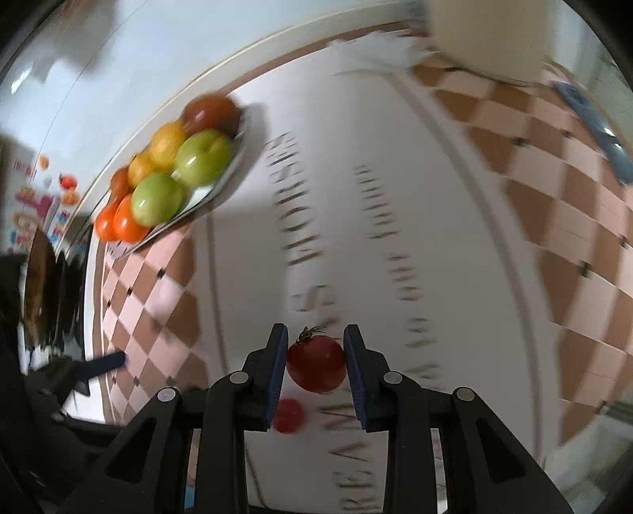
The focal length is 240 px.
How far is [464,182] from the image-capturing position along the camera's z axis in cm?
14.8

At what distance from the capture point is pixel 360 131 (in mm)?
189

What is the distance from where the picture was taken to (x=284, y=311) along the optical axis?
0.174 m

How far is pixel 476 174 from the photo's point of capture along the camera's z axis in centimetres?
14.5

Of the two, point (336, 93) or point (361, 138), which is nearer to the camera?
point (361, 138)

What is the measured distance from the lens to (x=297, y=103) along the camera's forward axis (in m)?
0.227

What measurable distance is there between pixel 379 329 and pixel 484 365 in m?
0.076

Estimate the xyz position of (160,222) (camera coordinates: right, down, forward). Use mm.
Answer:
(-158, -48, 212)

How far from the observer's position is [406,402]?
0.062 m

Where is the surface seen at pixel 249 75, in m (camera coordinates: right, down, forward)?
(-0.103, -0.307, 0.288)

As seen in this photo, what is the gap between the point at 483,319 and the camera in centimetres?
12.5

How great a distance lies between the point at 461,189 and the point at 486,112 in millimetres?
103

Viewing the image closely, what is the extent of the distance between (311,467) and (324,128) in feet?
0.939

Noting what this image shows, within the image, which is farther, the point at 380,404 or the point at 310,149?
the point at 310,149

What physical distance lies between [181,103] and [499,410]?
21.96 inches

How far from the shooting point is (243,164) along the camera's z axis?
22.8 centimetres

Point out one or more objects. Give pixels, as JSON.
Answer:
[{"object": "beige round container", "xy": [491, 35]}]

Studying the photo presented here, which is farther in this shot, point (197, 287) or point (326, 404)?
point (197, 287)
